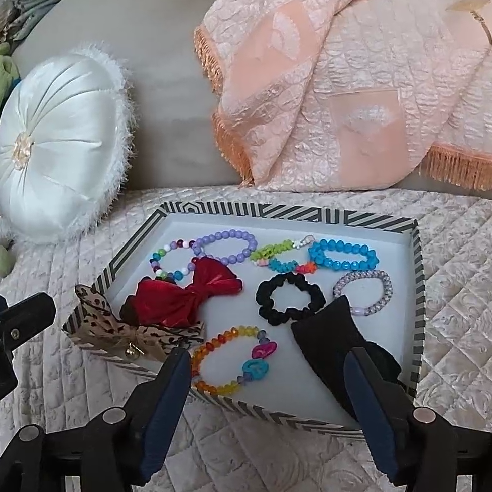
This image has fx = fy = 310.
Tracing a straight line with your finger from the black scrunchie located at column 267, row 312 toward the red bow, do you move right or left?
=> left
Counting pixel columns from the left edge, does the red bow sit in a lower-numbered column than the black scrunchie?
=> yes
